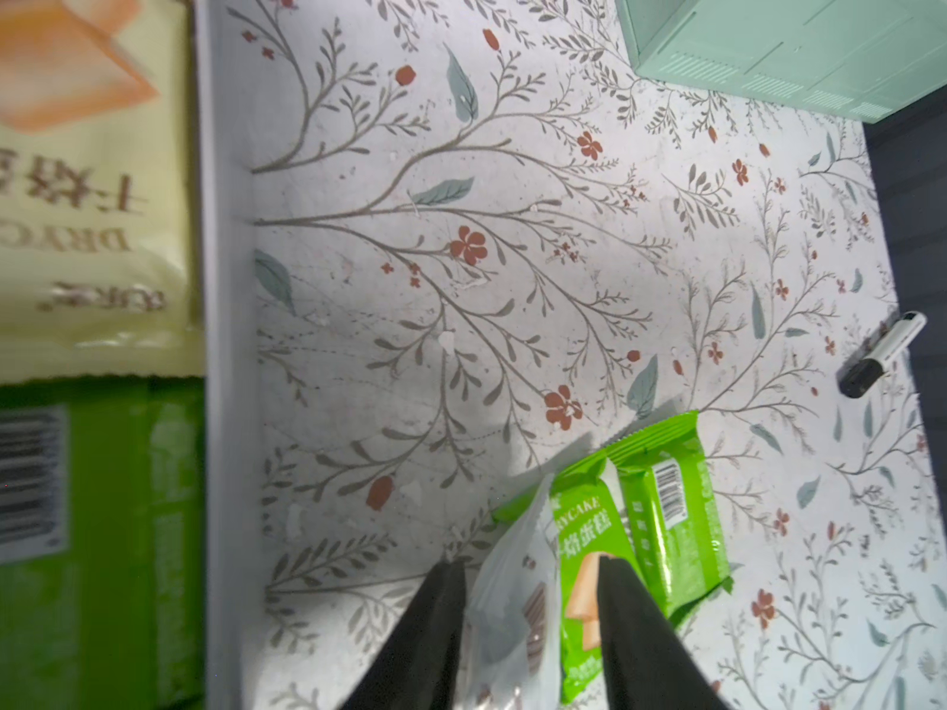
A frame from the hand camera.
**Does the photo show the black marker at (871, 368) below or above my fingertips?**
above

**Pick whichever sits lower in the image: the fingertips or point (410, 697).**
point (410, 697)

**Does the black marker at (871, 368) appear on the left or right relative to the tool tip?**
right

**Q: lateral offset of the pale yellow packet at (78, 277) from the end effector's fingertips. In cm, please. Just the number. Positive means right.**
-7.6

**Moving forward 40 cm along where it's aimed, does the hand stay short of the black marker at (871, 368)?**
no

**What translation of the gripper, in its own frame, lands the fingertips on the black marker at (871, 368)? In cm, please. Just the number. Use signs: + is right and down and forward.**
25.3, 5.1, 19.2

